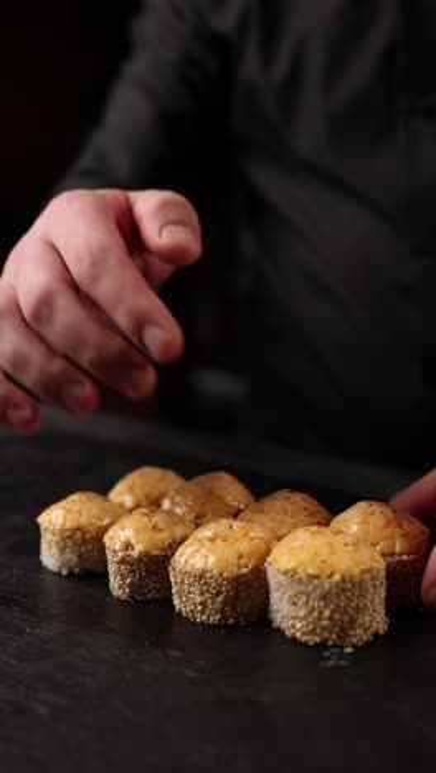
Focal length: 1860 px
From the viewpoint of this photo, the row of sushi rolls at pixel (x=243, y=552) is 69.2 centimetres away.
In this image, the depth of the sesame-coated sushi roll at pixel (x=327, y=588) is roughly 66.8 centimetres.
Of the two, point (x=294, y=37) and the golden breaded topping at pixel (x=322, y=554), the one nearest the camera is the golden breaded topping at pixel (x=322, y=554).
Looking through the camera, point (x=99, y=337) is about 72.7 centimetres away.
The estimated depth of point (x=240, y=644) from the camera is 67.5 centimetres.
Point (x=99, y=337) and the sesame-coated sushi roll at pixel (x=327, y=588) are 13.9 centimetres apart.
